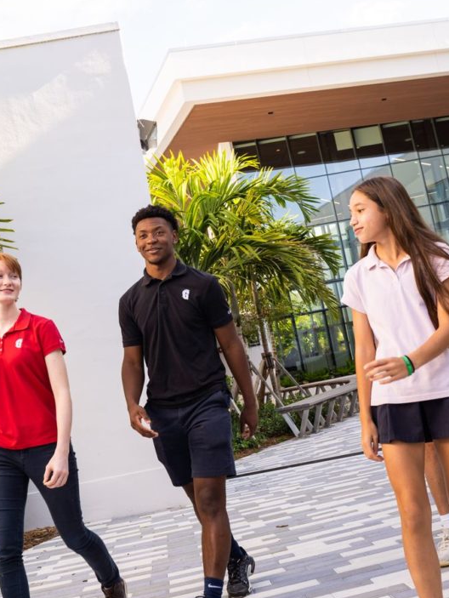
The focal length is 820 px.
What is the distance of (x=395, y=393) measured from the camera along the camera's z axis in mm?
2729

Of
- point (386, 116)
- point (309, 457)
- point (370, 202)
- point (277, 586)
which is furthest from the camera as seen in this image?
point (386, 116)

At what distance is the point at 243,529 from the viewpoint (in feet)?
19.8

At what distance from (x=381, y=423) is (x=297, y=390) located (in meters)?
16.1

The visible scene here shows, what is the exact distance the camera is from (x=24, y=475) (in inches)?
141

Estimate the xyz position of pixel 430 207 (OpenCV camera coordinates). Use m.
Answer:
(7.45, -3.32, 29.45)

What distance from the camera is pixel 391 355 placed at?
9.11ft

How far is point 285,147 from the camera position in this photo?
2826cm

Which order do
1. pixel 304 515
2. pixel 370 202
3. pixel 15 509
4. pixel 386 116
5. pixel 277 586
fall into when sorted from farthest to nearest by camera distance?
pixel 386 116, pixel 304 515, pixel 277 586, pixel 15 509, pixel 370 202

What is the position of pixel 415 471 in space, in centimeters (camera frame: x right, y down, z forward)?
(62, 56, 270)

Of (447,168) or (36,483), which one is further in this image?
(447,168)

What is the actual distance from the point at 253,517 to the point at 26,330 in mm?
3501

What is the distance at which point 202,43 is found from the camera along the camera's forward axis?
22.6 m

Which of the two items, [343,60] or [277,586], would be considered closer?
[277,586]

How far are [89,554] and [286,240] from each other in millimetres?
9952

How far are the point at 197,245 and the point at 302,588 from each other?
7.84 metres

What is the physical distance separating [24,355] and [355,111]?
24762 mm

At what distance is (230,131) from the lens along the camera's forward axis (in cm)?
2648

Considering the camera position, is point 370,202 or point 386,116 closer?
point 370,202

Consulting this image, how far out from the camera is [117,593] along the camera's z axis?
3.98 metres

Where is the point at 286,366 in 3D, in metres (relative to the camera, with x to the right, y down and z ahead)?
(2.04, 2.22, 27.14)

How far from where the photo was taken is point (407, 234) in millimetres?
2817

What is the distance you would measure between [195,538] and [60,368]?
2.93 meters
